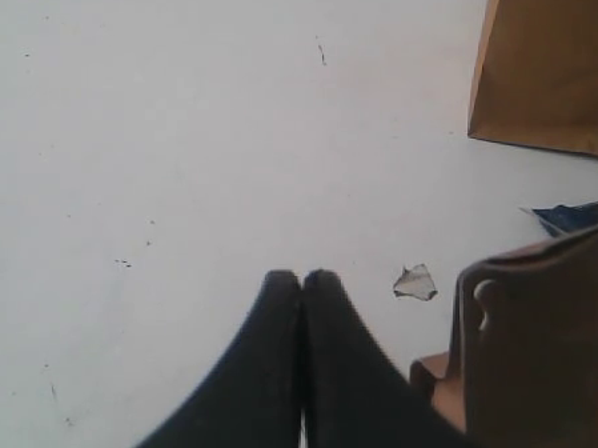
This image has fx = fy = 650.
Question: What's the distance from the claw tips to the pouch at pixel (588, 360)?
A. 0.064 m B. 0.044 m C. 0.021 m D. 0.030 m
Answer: A

